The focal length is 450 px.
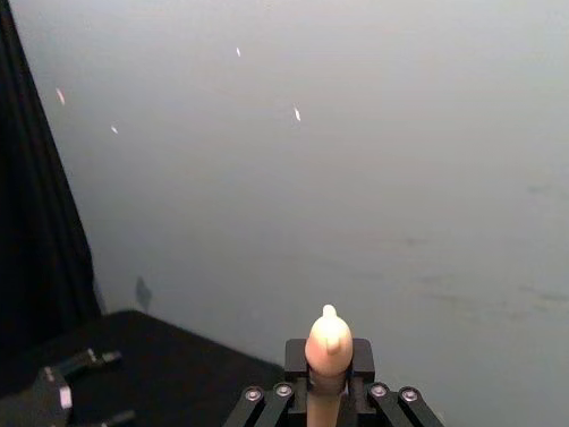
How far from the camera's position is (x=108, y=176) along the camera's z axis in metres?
0.869

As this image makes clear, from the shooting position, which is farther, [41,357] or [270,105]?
[41,357]

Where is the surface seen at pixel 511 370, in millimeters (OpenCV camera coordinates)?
(218, 152, 416)

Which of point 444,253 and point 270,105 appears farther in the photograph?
point 270,105

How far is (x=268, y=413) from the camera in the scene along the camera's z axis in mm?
124

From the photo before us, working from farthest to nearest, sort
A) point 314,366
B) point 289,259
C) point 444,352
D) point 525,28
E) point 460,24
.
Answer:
point 289,259 > point 444,352 > point 460,24 > point 525,28 > point 314,366

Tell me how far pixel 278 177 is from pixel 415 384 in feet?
0.961

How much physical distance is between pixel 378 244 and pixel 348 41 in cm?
21.3

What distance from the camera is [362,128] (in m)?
0.456

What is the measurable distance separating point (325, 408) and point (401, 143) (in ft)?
1.061

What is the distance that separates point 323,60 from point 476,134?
0.582 ft

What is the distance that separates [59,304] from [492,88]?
976 mm

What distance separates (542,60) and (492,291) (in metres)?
0.207

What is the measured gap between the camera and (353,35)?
43.2 centimetres

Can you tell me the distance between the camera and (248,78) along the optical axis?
54.4 centimetres

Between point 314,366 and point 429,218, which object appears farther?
point 429,218

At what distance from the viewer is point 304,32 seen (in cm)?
47.0

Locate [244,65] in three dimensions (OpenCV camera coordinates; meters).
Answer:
(-0.048, -0.180, 0.543)

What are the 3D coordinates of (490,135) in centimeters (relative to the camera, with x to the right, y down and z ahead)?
(17.6, -6.7, 37.1)

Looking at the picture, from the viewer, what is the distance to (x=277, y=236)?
23.24 inches

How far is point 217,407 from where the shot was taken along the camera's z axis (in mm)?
590

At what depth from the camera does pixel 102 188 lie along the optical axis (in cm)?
89.9

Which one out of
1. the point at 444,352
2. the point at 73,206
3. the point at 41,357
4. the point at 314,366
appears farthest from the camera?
the point at 73,206
